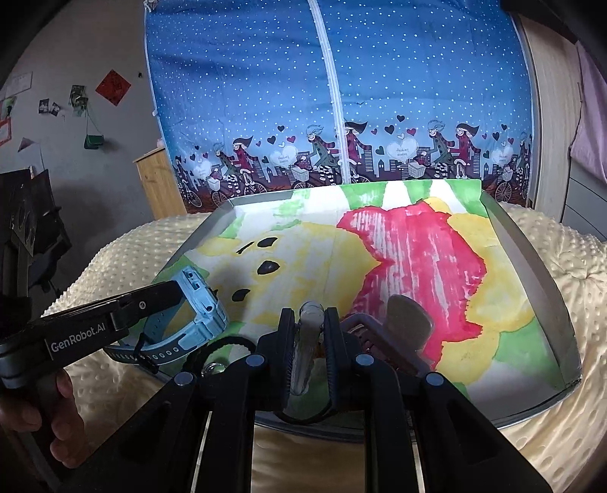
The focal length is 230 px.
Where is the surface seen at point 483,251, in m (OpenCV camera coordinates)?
(0.175, -0.004, 0.180)

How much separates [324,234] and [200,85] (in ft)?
2.765

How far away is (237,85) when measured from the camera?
622 millimetres

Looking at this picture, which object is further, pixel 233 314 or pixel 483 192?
pixel 483 192

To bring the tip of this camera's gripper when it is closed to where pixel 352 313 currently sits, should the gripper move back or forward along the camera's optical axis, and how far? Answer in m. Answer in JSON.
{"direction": "forward", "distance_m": 0.040}

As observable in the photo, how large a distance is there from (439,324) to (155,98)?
3.985ft

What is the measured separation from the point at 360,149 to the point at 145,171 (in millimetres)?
1268

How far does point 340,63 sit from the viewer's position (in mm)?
519

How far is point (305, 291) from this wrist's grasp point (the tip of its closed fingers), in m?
0.066

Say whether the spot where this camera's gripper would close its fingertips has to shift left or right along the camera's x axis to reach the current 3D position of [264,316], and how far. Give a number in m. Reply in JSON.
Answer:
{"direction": "left", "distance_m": 0.033}

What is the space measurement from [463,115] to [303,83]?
1.651ft

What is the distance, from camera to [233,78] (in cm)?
61.0

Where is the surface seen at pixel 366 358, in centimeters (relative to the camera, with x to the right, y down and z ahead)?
(2.2, 3.6, 7.6)

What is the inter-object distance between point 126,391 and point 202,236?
203mm

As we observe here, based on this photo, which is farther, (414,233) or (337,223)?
(337,223)

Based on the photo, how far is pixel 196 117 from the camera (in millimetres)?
716

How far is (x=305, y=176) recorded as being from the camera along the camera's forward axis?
0.737 m

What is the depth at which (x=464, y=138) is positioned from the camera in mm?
518

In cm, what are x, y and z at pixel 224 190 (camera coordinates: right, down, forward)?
(-31.6, -25.8, 85.6)

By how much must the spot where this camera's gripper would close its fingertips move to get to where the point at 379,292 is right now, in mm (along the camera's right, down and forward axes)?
(58, -7, 48)

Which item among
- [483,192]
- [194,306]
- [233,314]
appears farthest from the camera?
[483,192]

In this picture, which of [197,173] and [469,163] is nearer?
[469,163]

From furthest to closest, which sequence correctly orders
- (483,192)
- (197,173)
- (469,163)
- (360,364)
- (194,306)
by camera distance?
(197,173) > (469,163) > (483,192) > (194,306) > (360,364)

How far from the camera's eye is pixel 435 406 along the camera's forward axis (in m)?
0.049

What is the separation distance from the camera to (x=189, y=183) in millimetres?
901

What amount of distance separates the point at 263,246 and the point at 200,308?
0.423 feet

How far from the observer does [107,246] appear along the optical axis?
0.408m
